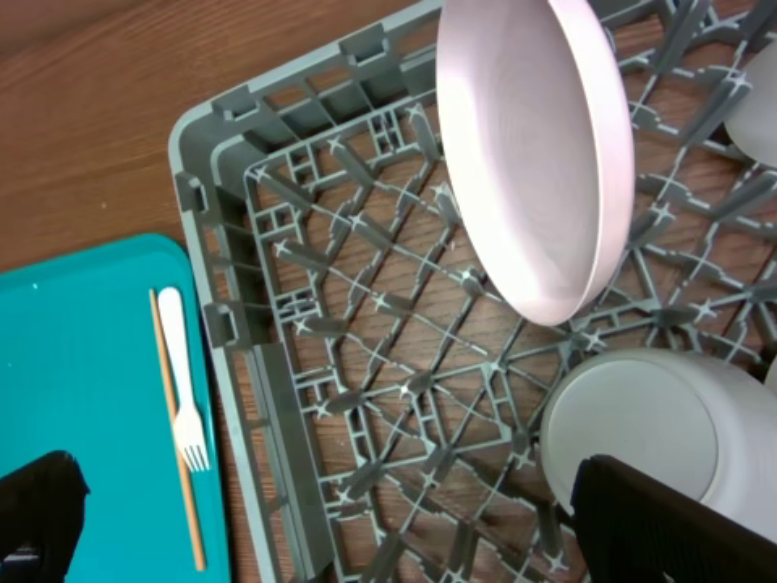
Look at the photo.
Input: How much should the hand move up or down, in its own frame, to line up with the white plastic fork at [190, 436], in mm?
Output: 222 mm down
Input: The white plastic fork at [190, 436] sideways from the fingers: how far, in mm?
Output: 116 mm left
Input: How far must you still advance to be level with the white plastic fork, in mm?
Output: 274 mm
